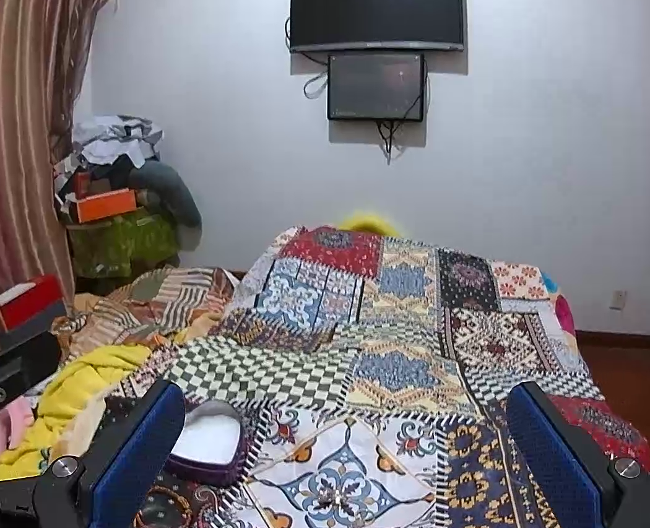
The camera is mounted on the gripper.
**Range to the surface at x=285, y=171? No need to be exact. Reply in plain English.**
The camera's distance to the surface at x=285, y=171 comes out to 1716 millimetres.

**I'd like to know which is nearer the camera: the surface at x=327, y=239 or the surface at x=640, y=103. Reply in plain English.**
Checking the surface at x=327, y=239 against the surface at x=640, y=103, the one with less depth is the surface at x=327, y=239.

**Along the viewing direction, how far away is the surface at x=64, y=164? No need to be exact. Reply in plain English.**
The range from the camera to the surface at x=64, y=164 is 1684 millimetres.

